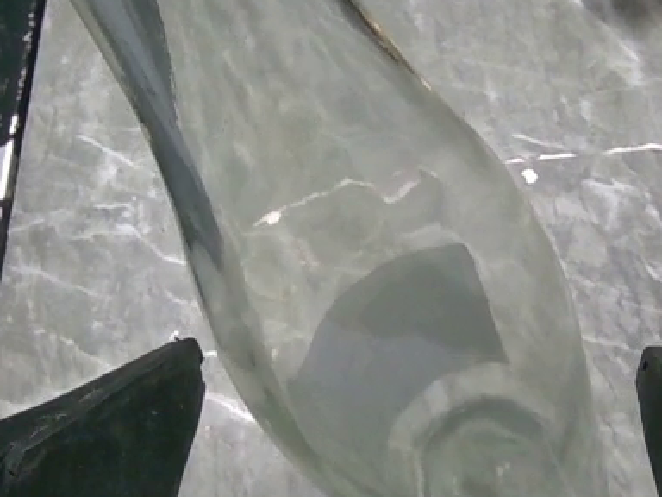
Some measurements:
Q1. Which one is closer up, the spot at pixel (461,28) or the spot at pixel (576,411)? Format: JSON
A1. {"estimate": "spot at pixel (576,411)"}

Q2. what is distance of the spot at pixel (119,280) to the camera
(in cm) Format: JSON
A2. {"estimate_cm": 36.6}

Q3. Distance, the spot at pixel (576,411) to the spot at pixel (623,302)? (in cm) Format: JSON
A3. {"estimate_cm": 5.1}

